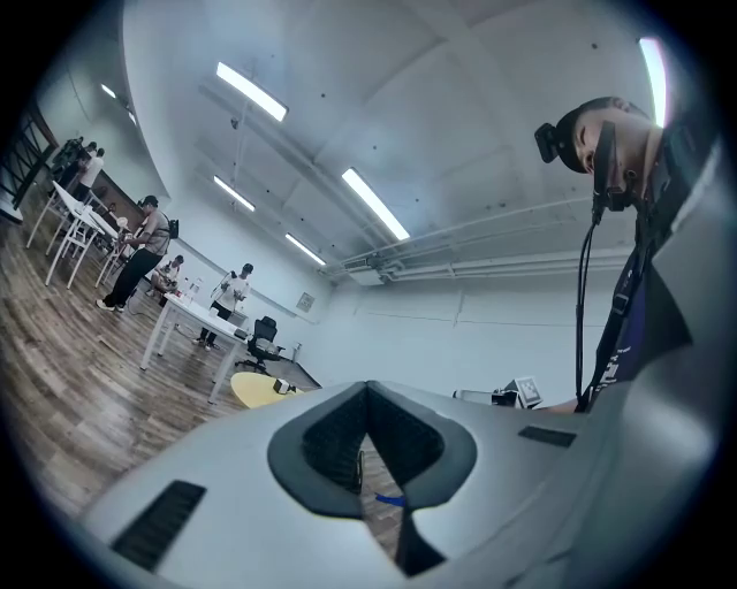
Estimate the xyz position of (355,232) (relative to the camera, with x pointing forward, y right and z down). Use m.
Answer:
(4.126, -0.373, -1.421)

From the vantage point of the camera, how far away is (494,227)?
103.43 inches

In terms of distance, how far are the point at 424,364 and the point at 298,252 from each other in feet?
16.486

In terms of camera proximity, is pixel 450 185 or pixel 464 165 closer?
pixel 464 165

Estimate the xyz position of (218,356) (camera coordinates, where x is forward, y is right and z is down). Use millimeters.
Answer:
(2441, -2764, 1194)

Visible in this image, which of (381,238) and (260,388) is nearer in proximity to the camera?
(260,388)

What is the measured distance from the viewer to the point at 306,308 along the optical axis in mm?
5894

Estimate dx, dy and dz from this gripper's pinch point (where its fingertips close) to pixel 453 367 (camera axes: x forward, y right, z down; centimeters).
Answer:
(228.1, 126.3, 113.5)

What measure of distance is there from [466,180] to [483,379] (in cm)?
296.7

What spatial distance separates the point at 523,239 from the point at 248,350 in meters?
5.431

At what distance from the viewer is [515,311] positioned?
216.5 cm

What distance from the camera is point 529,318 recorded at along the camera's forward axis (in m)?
1.970

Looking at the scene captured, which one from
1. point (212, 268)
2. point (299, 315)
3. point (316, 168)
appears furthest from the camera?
point (299, 315)

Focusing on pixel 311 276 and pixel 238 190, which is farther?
pixel 311 276

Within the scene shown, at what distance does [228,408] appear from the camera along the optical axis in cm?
137.4

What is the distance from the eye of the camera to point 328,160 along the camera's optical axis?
2.689 m

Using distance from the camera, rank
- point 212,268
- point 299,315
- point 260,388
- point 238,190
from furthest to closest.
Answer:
1. point 299,315
2. point 212,268
3. point 238,190
4. point 260,388

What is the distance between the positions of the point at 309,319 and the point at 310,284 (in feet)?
4.058

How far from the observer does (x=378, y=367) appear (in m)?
3.299

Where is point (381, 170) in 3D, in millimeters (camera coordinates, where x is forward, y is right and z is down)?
(2612, 193, -2050)

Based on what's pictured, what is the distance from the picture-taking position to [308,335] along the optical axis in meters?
5.865

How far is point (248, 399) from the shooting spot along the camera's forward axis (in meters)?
0.657

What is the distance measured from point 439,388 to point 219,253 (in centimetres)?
628.8

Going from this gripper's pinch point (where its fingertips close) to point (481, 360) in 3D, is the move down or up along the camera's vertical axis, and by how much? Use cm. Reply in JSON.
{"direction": "down", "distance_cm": 96.5}

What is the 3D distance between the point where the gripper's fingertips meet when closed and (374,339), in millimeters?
3822

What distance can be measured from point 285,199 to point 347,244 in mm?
2014

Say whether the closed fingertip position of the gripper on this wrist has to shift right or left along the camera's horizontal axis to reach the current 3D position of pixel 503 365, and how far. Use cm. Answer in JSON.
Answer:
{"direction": "right", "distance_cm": 181.1}
